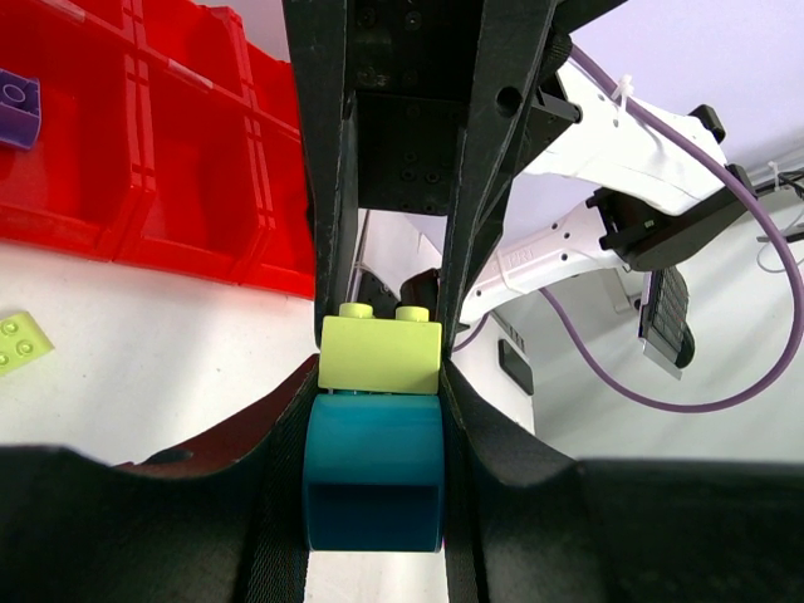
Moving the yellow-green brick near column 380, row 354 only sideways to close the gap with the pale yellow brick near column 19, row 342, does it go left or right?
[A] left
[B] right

[A] left

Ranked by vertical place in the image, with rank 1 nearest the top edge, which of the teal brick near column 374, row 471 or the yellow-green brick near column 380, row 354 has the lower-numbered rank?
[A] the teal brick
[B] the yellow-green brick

[B] the yellow-green brick

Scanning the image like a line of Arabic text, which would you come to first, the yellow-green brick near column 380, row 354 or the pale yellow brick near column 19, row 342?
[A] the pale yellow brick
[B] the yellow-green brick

[B] the yellow-green brick

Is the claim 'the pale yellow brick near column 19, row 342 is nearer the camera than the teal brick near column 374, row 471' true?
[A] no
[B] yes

[A] no

